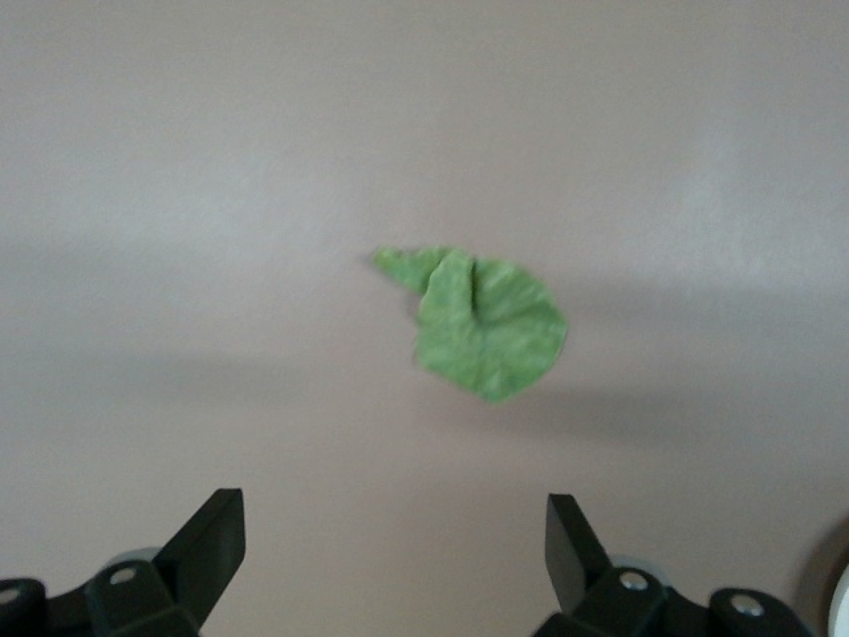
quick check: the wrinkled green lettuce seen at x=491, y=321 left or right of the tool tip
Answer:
right
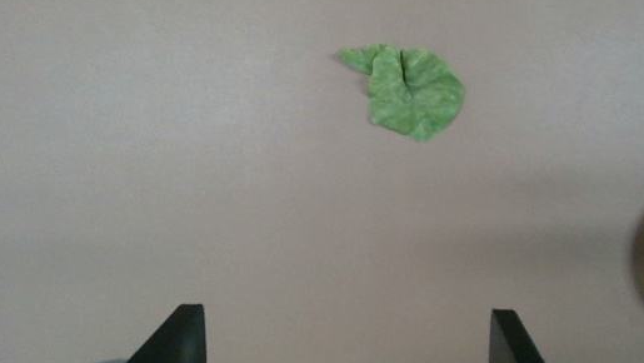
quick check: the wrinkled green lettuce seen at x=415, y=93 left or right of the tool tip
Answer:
right
